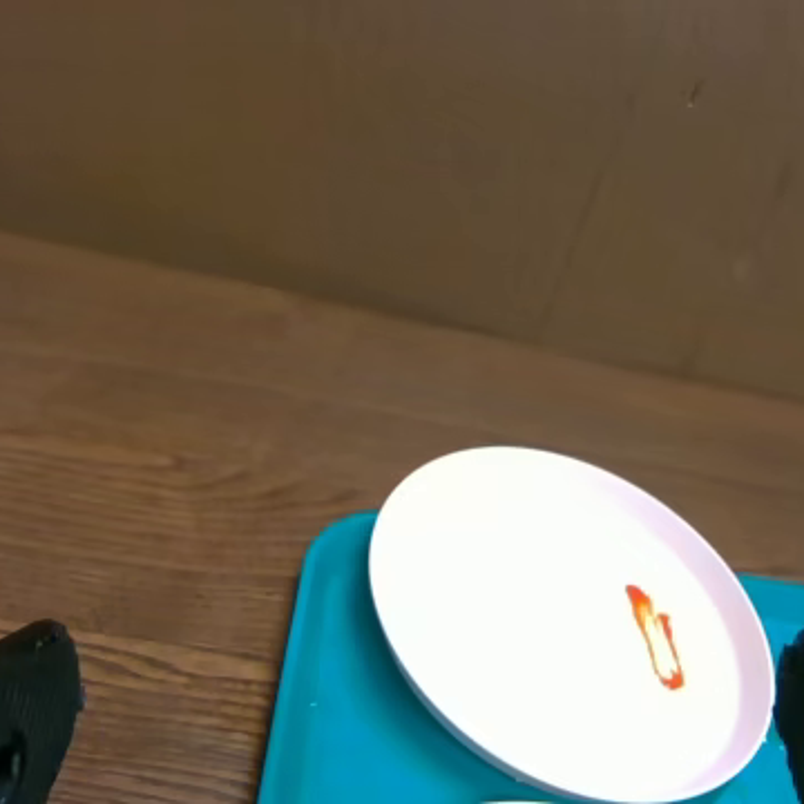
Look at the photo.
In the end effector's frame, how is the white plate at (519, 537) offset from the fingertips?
Right 5 centimeters; down 15 centimeters; forward 23 centimeters
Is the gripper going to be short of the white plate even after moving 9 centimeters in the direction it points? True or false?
True
